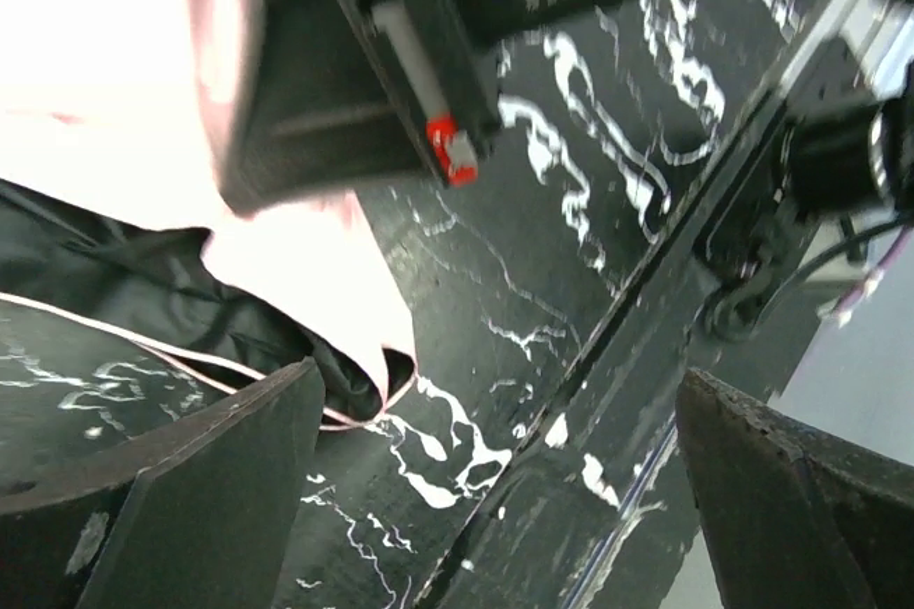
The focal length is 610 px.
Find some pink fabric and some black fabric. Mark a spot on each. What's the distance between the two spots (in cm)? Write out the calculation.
Pink fabric: at (84, 60), depth ≈ 17.8 cm
Black fabric: at (18, 245), depth ≈ 18.4 cm
Offset in the image plane ≈ 6.0 cm
Depth offset = 18.4 - 17.8 = 0.6 cm
Total distance = √(offset in the image plane² + depth offset²) = √(6.0² + 0.6²) = 6.0 cm
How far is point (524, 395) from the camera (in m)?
0.277
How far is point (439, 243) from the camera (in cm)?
25.5
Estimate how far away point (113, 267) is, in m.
0.196
